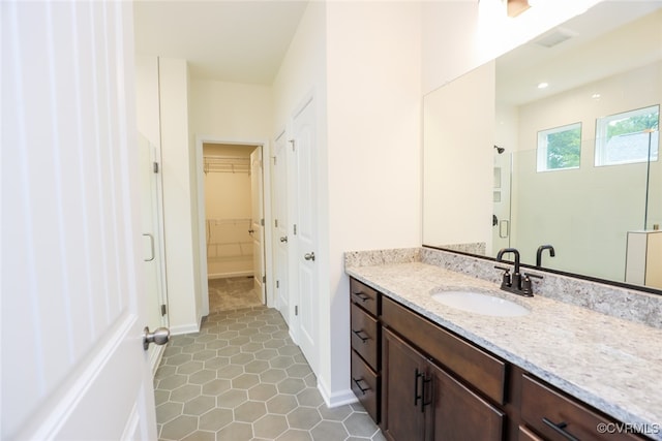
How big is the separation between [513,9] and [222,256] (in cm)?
503

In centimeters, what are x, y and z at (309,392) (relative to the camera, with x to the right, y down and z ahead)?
(-14, 117, 205)

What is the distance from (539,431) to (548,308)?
1.70 feet

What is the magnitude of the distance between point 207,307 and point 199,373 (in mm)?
1255

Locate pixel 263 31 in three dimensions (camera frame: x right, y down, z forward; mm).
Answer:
(-545, -1522, 2434)

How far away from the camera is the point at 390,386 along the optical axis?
146 centimetres

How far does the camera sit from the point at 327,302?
192cm

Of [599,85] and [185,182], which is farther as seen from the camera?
[185,182]

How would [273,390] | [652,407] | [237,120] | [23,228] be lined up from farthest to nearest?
[237,120] → [273,390] → [652,407] → [23,228]

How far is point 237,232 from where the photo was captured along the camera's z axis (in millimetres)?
5379

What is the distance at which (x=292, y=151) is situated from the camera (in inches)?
103

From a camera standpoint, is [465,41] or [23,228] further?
[465,41]

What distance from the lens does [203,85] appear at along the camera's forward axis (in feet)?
10.8

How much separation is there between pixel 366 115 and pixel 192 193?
6.91 ft

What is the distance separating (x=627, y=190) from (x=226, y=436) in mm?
2169

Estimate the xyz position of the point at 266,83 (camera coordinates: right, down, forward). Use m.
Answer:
(-0.73, -1.56, 3.43)

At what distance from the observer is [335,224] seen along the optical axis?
1.85m

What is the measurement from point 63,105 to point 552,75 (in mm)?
1654

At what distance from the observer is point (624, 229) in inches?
42.3

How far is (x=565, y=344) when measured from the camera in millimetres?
858

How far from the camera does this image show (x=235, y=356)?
8.32ft

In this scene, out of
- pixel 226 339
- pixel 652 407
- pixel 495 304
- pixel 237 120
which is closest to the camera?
pixel 652 407

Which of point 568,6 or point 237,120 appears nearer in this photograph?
point 568,6
